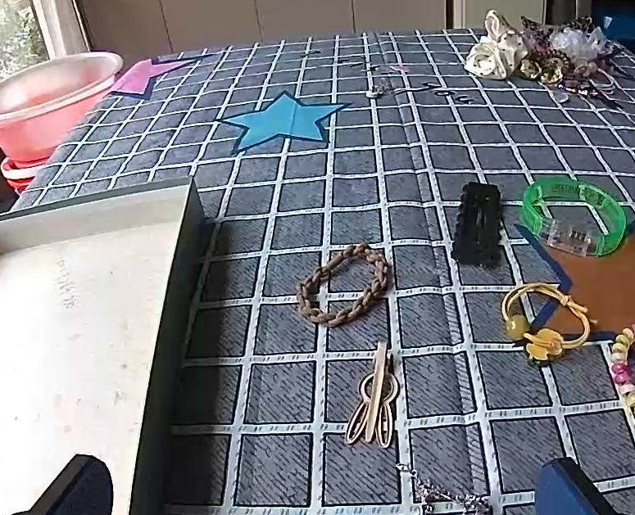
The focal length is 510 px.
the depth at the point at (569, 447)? 20.1 cm
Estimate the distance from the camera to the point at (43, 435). 23.1 cm
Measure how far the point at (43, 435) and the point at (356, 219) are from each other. 24.1 cm
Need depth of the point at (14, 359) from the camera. 27.3 cm
